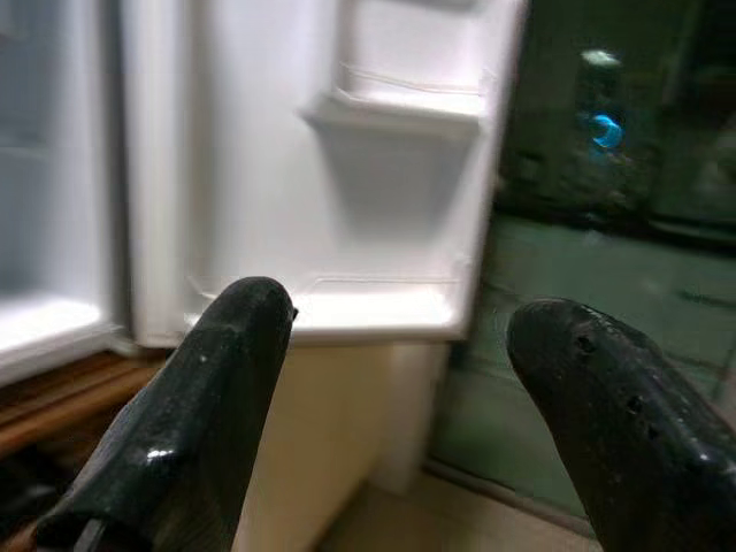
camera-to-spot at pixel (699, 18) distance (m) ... 1.002
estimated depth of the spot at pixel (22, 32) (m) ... 0.445
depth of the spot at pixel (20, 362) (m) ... 0.411
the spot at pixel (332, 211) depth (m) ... 0.479
